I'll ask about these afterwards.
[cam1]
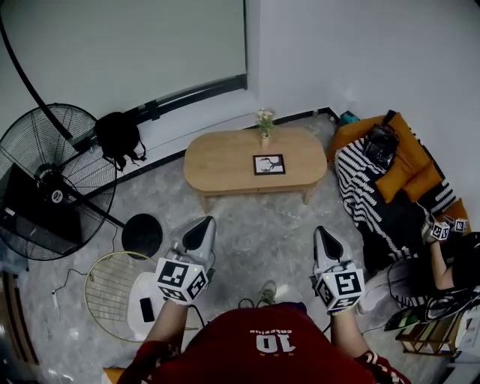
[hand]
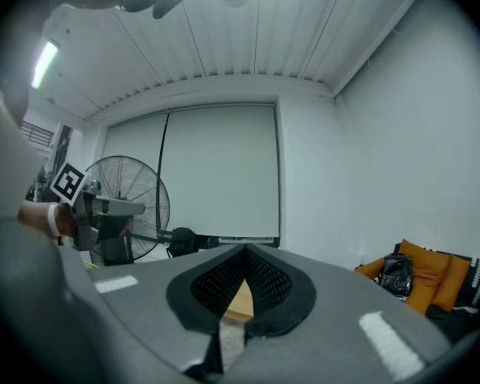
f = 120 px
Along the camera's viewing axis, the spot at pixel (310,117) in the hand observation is 1.33 m out.
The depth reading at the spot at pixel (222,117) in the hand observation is 1.58 m.
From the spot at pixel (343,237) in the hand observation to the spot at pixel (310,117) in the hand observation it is 1.63 m.
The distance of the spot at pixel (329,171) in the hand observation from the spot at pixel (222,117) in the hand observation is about 1.61 m.
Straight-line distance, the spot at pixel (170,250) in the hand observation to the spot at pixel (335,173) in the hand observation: 2.24 m.
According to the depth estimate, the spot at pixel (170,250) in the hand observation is 1.33 m from the camera.
